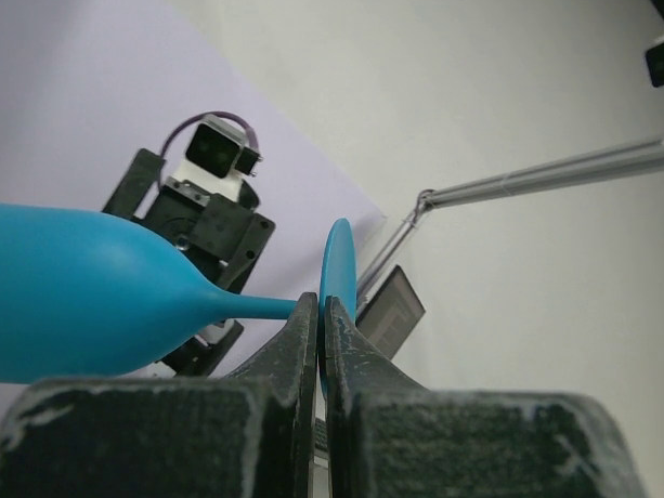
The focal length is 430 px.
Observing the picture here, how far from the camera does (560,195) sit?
1.40 meters

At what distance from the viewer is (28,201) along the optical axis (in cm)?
81.6

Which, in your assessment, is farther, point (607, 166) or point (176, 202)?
point (607, 166)

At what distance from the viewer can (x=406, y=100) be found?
1.17 m

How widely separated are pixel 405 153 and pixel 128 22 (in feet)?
2.38

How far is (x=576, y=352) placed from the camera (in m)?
1.43

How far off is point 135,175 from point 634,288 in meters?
1.76

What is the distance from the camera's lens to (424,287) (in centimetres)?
120.2

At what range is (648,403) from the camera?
1.58 metres

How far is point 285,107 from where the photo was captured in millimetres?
1030

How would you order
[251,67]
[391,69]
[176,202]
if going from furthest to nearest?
[391,69], [251,67], [176,202]

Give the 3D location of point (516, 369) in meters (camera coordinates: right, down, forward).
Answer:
(0.578, 0.380, 1.331)

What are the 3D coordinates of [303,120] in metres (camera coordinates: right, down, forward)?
(-0.070, -0.317, 1.050)

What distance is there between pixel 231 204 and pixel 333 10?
36.05 inches

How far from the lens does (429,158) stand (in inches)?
47.02

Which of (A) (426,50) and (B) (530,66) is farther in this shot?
(B) (530,66)

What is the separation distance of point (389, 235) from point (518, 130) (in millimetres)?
570

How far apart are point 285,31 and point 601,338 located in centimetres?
142.5

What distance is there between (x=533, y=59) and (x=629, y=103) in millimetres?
481

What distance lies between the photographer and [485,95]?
1.27 m

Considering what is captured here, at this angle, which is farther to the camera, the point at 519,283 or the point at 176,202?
the point at 519,283

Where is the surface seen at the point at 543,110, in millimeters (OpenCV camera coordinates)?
(679, -444, 1363)

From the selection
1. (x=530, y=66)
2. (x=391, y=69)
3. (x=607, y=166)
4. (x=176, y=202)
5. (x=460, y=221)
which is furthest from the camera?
(x=530, y=66)
